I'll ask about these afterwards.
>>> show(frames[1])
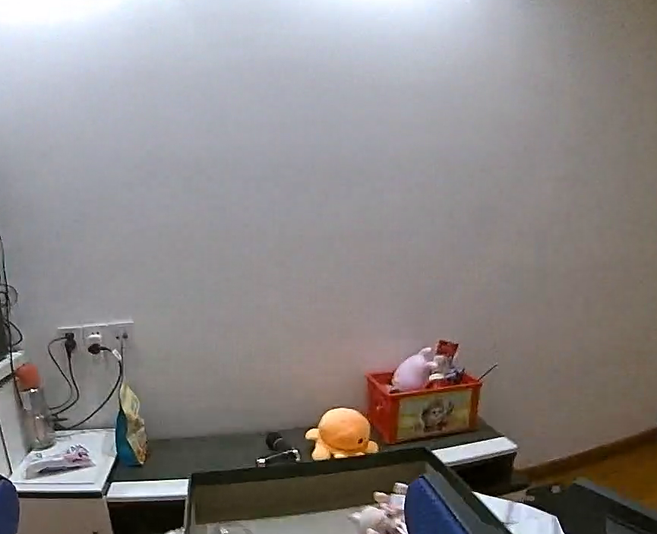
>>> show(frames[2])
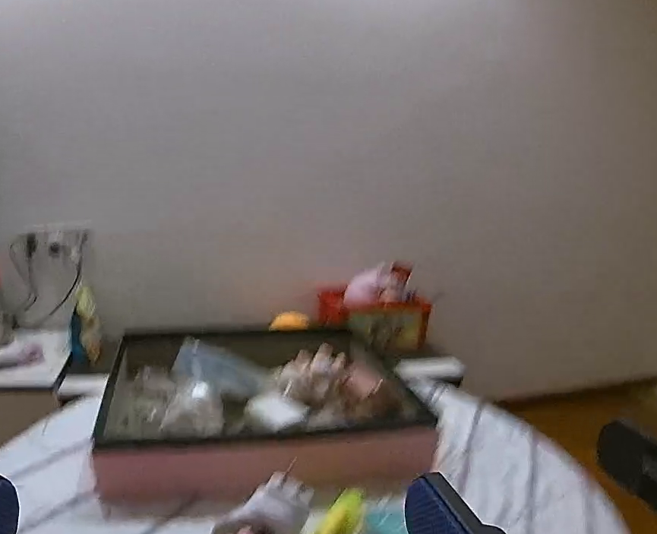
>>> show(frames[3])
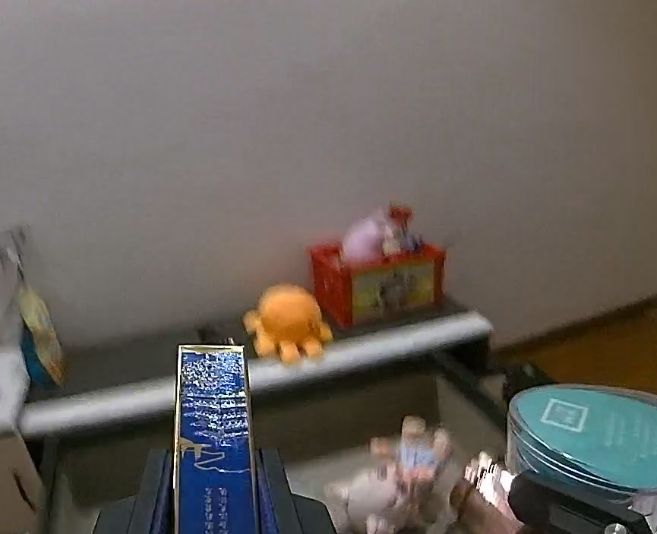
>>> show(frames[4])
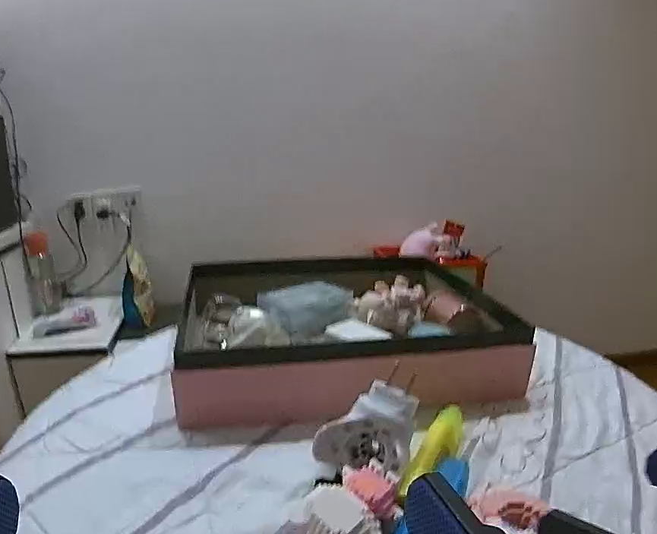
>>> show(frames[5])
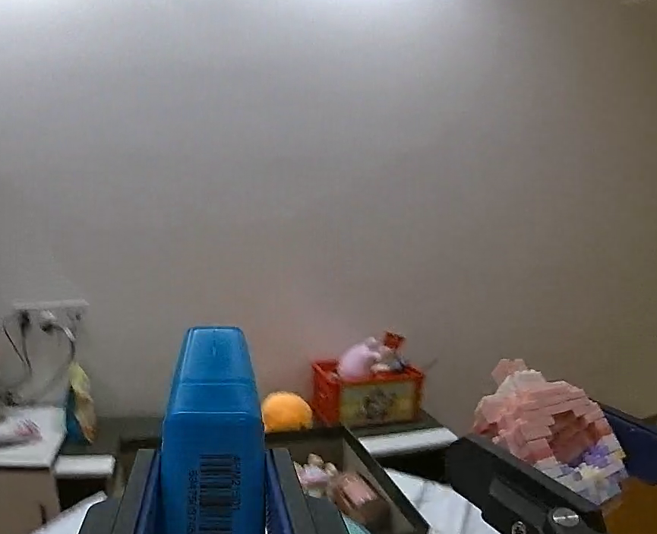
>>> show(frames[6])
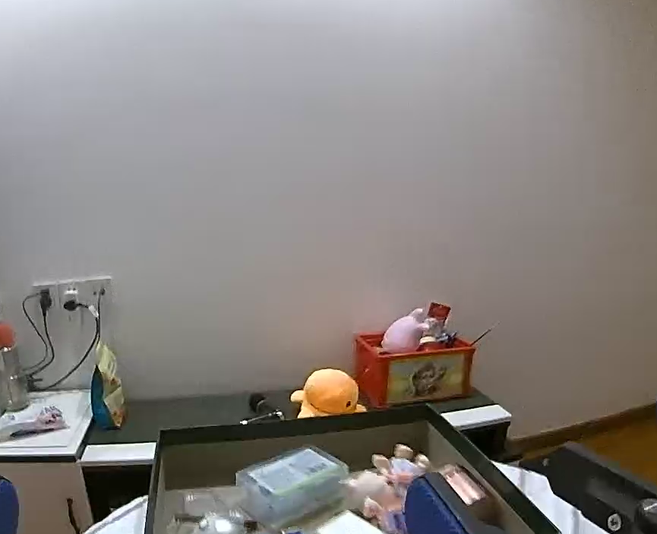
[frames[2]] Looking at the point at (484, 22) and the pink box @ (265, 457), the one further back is the point at (484, 22).
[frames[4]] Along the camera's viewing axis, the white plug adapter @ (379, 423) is twenty-four centimetres out.
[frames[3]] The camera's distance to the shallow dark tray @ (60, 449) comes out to twenty-four centimetres.
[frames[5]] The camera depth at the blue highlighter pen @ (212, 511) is nine centimetres.
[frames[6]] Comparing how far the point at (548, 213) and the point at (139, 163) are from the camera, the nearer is the point at (139, 163).
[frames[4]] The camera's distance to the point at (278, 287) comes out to fifty-two centimetres.
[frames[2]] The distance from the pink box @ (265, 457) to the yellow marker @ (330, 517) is seven centimetres.
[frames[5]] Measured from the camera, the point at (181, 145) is one hundred thirty-seven centimetres away.
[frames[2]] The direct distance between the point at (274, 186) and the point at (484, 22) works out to one hundred nine centimetres.
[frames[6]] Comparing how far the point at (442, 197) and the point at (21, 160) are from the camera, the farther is the point at (442, 197).
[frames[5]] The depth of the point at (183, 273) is one hundred thirty-nine centimetres.
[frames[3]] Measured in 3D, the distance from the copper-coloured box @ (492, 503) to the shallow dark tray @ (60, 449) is twenty-six centimetres.
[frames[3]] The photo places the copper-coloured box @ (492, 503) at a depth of twenty-two centimetres.
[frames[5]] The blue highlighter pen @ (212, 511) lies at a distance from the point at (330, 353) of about one hundred fifty centimetres.
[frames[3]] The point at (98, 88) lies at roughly ninety-nine centimetres from the camera.
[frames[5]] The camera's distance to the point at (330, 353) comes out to one hundred fifty-seven centimetres.
